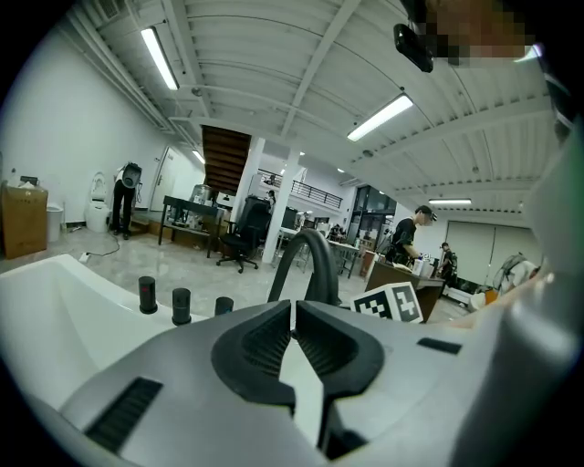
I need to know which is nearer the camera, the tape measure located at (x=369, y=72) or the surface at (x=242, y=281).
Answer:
Not in the image.
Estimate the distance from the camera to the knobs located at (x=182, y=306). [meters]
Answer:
0.25 m.
